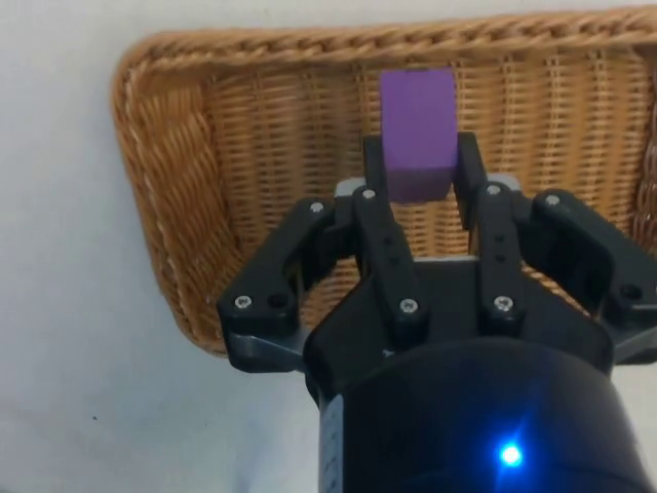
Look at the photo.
> What distance is pixel x=606, y=198 from the camera at?
Pixel x=606, y=198 sits about 363 mm away.
> Depth reading at the basket near x=185, y=205?
341 mm, roughly.
> Range to pixel x=41, y=158?
Somewhere near 382 mm.
> How far is pixel x=26, y=468 beyond pixel x=10, y=143 as seen from the camera?
Pixel x=26, y=468 is farther by 155 mm.
> I'd like the distance from the camera to pixel x=148, y=157.
307 mm.
